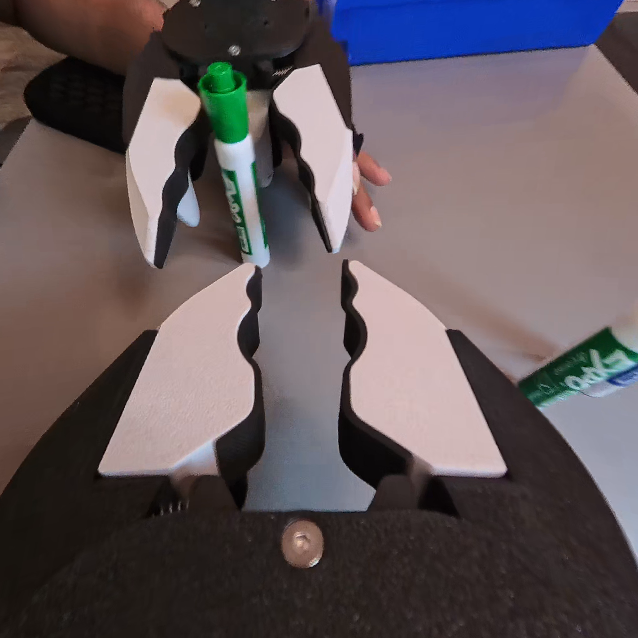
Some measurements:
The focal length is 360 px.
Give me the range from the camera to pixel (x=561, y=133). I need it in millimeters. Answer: 304 mm
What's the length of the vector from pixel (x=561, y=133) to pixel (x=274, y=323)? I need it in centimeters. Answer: 30 cm
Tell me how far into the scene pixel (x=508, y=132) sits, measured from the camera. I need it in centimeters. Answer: 30 cm
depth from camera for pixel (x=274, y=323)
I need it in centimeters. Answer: 22 cm
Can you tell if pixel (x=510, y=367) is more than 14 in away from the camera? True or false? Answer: false
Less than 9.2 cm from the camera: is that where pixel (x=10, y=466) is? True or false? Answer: false
